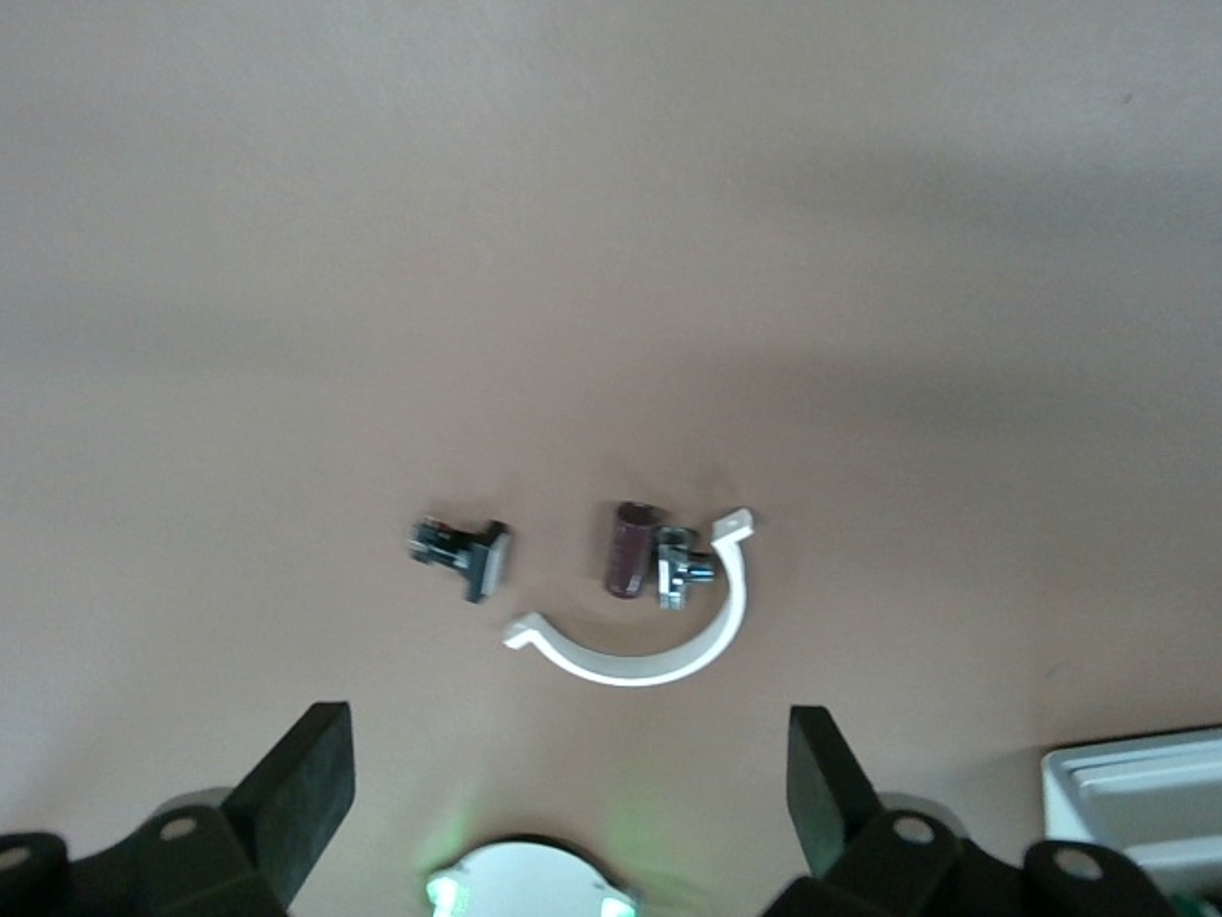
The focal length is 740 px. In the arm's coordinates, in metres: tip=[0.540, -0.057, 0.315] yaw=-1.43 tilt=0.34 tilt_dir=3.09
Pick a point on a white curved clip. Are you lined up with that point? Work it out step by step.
White curved clip: pixel (690, 658)
Going straight down, the gripper lands at: (633, 352)
Offset right in the picture ≈ 0.039 m
Offset up in the picture ≈ -0.227 m
Picture right, in the arm's axes = (cos(yaw), sin(yaw)) = (cos(-1.43), sin(-1.43)) = (0.140, -0.990)
Picture up, in the arm's axes = (-sin(yaw), cos(yaw)) = (0.990, 0.140)
Move = offset right × picture right + offset up × picture up = 0.039 × (0.140, -0.990) + (-0.227) × (0.990, 0.140) = (-0.219, -0.070) m
Target = tip + move = (0.540, -0.057) + (-0.219, -0.070) = (0.321, -0.127) m
Length of the move = √((-0.219)² + (-0.070)²) = 0.230 m
Lined up (within 0.02 m)? 0.230 ≥ 0.02, so no
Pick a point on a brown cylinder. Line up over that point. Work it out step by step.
Brown cylinder: pixel (631, 558)
Going straight down, the gripper lands at: (633, 352)
Offset right in the picture ≈ -0.003 m
Offset up in the picture ≈ -0.136 m
Picture right, in the arm's axes = (cos(yaw), sin(yaw)) = (cos(-1.43), sin(-1.43)) = (0.140, -0.990)
Picture up, in the arm's axes = (-sin(yaw), cos(yaw)) = (0.990, 0.140)
Move = offset right × picture right + offset up × picture up = -0.003 × (0.140, -0.990) + (-0.136) × (0.990, 0.140) = (-0.135, -0.016) m
Target = tip + move = (0.540, -0.057) + (-0.135, -0.016) = (0.405, -0.073) m
Length of the move = √((-0.135)² + (-0.016)²) = 0.136 m
Already lined up (within 0.02 m)? 0.136 ≥ 0.02, so no
